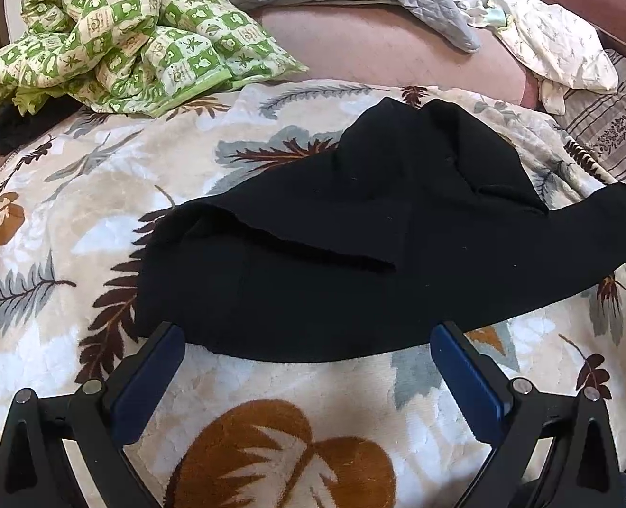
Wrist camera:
From the camera, pixel (252, 50) is more distant than pixel (146, 264) by 19.2 cm.
Comparing how far pixel (238, 433) and pixel (72, 257) are from the camera, the farther is pixel (72, 257).
Measured point to point, pixel (133, 293) and pixel (72, 257) are 6.5 cm apart.
